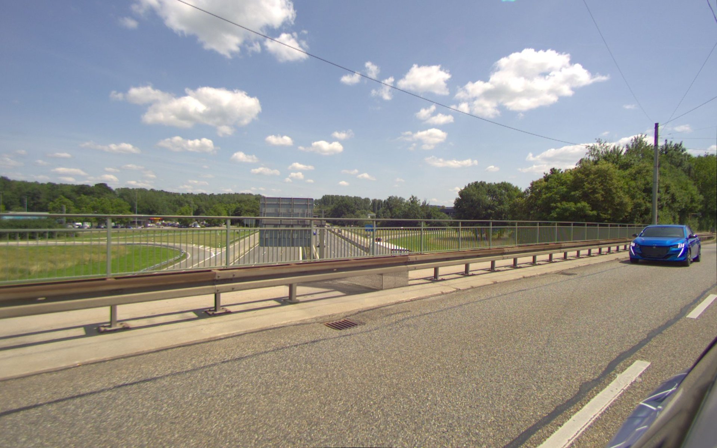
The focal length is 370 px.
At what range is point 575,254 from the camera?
15.7 m

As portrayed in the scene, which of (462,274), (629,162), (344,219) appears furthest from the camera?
(629,162)

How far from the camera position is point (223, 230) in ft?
29.4

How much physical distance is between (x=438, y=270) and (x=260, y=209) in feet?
86.1

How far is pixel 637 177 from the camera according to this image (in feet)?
155

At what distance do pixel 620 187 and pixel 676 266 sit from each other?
30.4 metres

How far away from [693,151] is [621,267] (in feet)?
296

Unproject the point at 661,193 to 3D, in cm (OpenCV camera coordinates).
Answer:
(3492, -283, 4209)

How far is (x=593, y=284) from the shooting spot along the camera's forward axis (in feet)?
29.0

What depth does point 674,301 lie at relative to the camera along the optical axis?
23.2 feet

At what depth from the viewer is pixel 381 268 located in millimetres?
7222

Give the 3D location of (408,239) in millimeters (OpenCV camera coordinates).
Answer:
(1946, 679, 13205)

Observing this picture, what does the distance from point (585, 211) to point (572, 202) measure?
4.79 feet

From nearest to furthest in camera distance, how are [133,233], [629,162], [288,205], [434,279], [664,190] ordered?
[133,233] < [434,279] < [288,205] < [664,190] < [629,162]

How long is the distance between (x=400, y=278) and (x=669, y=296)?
17.8ft

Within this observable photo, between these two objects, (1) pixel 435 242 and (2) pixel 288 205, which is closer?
(1) pixel 435 242

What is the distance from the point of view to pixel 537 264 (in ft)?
39.5

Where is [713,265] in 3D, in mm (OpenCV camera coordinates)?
(12424, 1528, 12806)

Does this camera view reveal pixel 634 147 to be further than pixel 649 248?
Yes

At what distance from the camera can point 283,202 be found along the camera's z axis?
33.4 meters

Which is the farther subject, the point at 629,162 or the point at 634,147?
the point at 634,147

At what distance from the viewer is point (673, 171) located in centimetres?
5874

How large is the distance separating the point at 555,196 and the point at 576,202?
255cm
